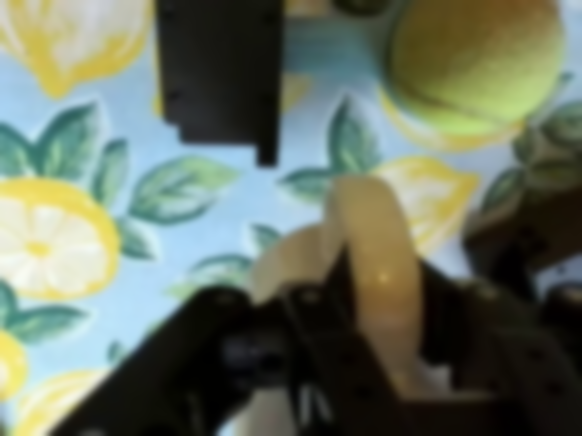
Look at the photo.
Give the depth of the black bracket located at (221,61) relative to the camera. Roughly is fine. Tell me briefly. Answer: Approximately 207 millimetres.
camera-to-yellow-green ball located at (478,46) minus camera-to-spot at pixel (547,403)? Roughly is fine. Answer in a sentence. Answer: The yellow-green ball located at (478,46) sits 111 millimetres further back.
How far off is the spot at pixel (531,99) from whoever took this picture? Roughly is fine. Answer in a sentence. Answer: That's 211 millimetres.
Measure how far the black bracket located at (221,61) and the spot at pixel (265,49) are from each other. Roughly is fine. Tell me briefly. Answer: About 17 millimetres, straight-line.
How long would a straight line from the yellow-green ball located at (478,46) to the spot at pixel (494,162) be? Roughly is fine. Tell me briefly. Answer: approx 117 millimetres
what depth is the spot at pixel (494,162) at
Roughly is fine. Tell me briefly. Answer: Maybe 304 millimetres.
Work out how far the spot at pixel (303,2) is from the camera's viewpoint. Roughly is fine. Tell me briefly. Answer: Roughly 246 millimetres.
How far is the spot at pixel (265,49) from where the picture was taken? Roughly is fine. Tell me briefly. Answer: Around 206 millimetres.
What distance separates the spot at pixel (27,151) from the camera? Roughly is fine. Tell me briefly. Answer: 263 millimetres, roughly.
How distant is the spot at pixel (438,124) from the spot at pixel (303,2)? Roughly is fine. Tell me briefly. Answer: Roughly 81 millimetres.
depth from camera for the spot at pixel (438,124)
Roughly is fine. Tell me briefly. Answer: Roughly 228 millimetres.
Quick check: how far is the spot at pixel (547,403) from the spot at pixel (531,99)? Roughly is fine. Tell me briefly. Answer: Best guess: 152 millimetres.
